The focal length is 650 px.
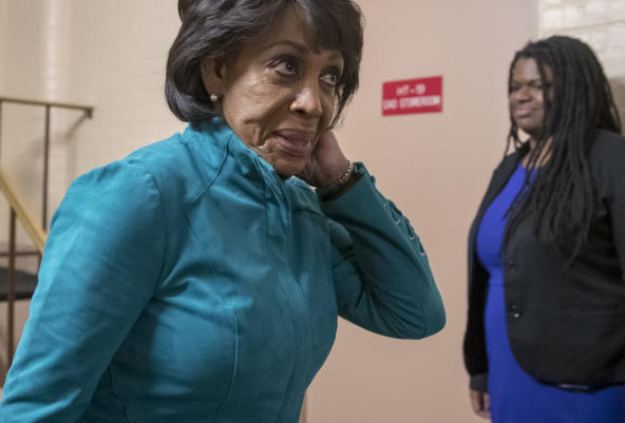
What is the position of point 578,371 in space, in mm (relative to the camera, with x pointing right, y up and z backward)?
(561, -338, -1413)

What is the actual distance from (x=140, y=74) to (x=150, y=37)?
0.20 m

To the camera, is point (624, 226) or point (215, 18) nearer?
point (215, 18)

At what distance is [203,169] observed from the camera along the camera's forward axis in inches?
31.3

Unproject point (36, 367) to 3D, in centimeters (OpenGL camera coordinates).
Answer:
(-29, -16, -68)

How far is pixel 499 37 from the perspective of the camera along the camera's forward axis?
215 cm

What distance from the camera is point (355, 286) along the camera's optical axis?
99 cm

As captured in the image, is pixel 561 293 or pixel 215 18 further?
pixel 561 293

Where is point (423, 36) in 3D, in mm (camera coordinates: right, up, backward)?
(407, 643, -2345)

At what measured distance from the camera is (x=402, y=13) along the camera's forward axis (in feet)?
7.91

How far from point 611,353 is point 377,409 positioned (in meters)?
1.25

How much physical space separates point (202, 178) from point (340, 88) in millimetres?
276

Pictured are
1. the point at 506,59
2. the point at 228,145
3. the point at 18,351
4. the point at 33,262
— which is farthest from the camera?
the point at 33,262

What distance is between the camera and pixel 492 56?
2.17 metres

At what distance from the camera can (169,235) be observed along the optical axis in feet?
2.41

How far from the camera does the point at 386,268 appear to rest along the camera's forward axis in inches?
37.0

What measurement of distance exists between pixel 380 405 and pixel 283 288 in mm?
1828

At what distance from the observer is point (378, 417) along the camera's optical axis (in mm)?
2496

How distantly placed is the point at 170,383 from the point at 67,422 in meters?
0.11

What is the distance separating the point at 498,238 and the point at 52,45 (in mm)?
3126

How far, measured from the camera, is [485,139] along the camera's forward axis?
220cm

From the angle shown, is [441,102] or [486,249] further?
[441,102]

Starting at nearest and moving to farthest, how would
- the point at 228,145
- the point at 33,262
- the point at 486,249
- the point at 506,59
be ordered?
the point at 228,145 < the point at 486,249 < the point at 506,59 < the point at 33,262
